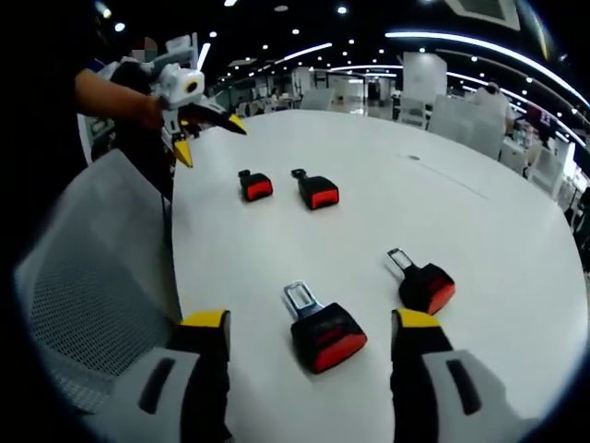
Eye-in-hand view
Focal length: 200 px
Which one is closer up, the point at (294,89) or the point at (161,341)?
Pretty sure it's the point at (161,341).

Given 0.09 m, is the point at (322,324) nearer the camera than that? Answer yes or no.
no

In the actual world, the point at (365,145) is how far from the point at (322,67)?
Approximately 6.64 m.

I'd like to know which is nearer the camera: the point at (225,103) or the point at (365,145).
It's the point at (365,145).

